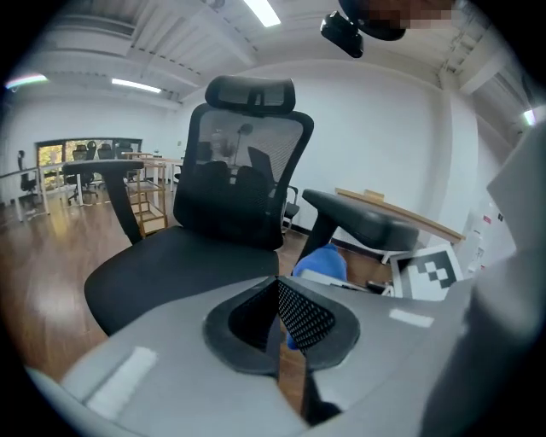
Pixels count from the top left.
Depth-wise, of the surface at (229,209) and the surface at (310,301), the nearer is the surface at (310,301).
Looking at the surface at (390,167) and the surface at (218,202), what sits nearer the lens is the surface at (218,202).
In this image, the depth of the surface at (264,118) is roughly 17.2 inches.
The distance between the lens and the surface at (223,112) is 17.0 inches.
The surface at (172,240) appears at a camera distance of 15.6 inches.
